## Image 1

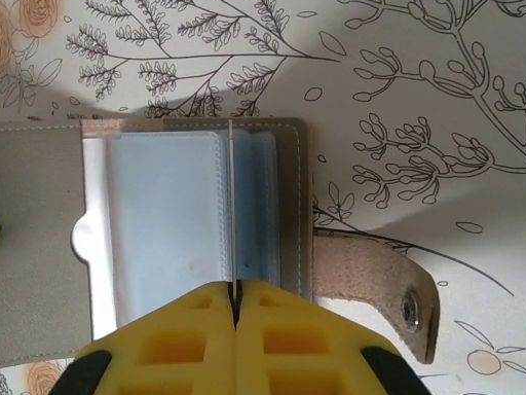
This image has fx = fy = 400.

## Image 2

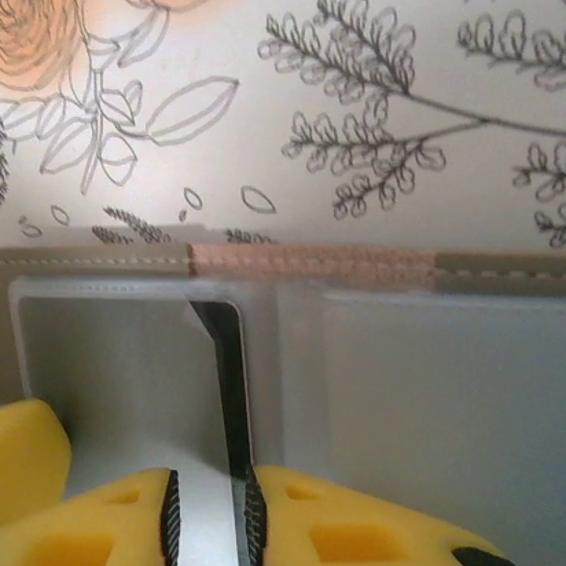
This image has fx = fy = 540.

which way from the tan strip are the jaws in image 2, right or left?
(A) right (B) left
B
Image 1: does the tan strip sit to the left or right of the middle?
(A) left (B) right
B
